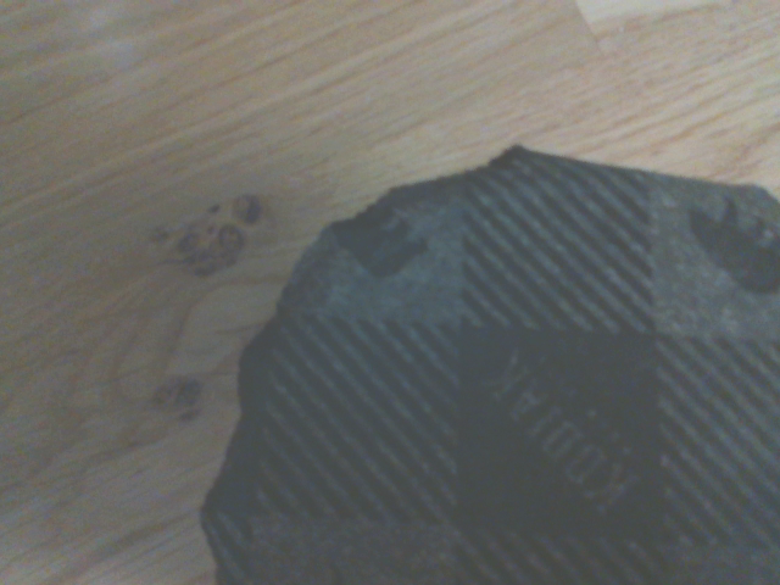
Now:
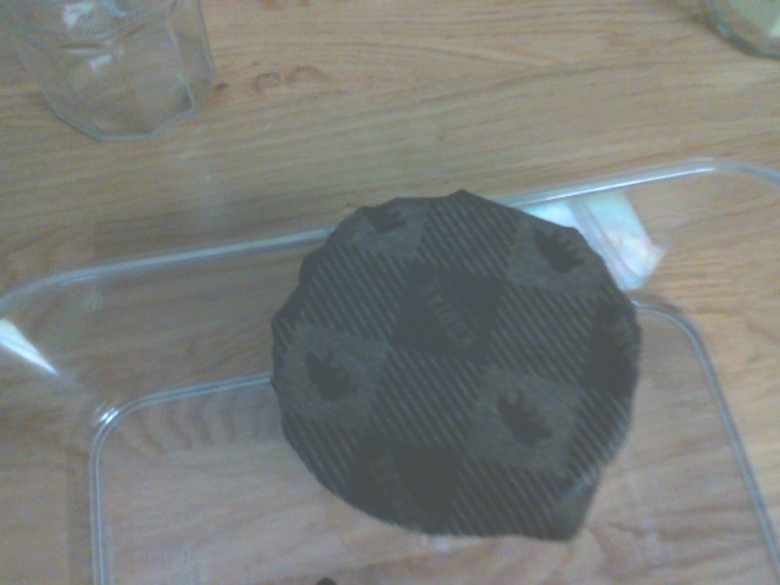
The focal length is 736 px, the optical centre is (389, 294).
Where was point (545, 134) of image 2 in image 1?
out of view
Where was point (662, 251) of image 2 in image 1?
out of view
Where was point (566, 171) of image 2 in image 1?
out of view
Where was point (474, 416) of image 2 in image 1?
out of view
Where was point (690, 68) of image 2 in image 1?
out of view
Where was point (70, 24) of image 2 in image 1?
out of view
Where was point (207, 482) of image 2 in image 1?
out of view
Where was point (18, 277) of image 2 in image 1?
out of view
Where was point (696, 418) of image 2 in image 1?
out of view
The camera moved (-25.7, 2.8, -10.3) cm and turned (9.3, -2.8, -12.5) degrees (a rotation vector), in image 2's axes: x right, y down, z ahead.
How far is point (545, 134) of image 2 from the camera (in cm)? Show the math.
Match in image 1: out of view, so can't triangulate
Estimated depth ≈ 29.9 cm
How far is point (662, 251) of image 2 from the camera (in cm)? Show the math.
Match in image 1: out of view, so can't triangulate
Estimated depth ≈ 28.1 cm
